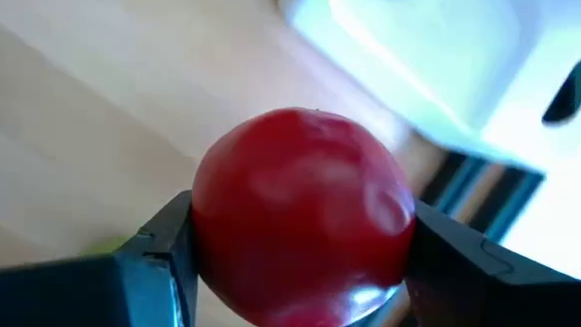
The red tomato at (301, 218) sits 8 cm from the camera.
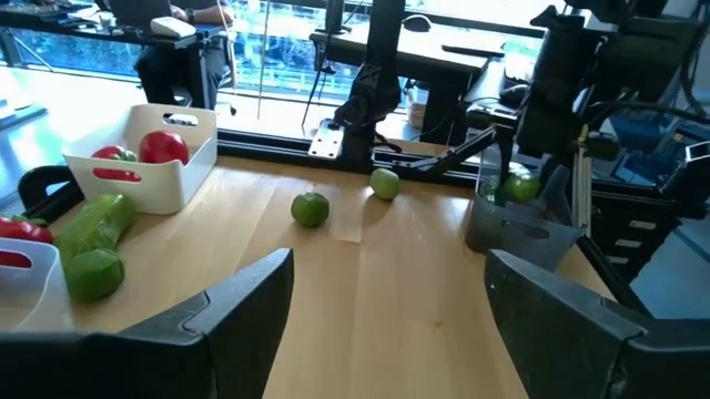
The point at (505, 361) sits 36 cm from the camera.
